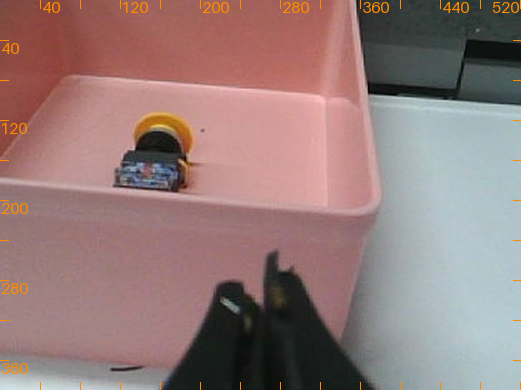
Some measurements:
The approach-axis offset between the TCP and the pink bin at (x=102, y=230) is 158 millimeters.
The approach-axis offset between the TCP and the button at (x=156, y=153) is 305 millimeters.
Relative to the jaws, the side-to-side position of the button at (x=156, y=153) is 61 millimeters to the left.
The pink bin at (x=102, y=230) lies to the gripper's left.
